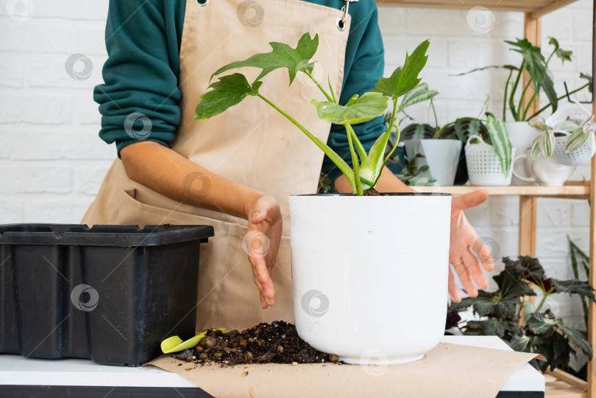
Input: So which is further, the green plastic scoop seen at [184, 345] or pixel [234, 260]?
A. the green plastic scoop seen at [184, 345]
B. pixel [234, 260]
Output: B
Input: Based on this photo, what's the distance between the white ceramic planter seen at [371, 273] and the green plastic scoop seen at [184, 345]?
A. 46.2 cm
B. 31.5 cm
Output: B
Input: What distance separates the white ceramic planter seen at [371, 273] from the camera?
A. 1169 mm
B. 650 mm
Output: A
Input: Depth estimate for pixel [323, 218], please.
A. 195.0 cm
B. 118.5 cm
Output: B
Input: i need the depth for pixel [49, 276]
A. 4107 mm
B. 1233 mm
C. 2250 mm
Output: B
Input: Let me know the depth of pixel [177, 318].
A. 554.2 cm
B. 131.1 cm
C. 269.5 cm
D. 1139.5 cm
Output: B
